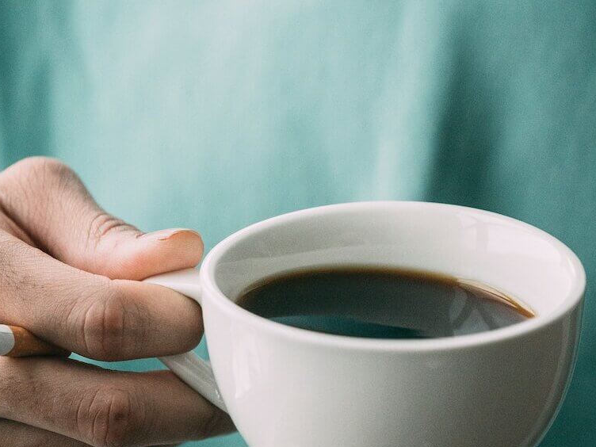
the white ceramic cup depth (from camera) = 300 millimetres.
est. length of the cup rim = 88 millimetres.
